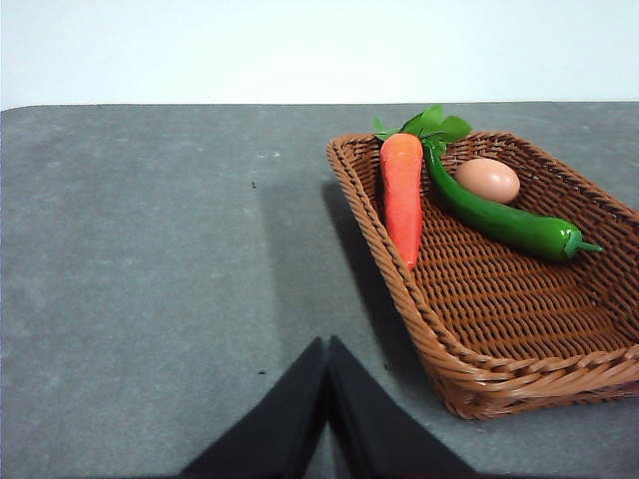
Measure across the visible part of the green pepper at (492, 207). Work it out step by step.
Real size ≈ 14.7 cm
Endpoints: (428, 170), (573, 256)
Size in the image = √((573 - 428)² + (256 - 170)²) = 169 px
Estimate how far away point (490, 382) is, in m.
0.193
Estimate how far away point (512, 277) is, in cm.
33.9
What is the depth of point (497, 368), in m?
0.195
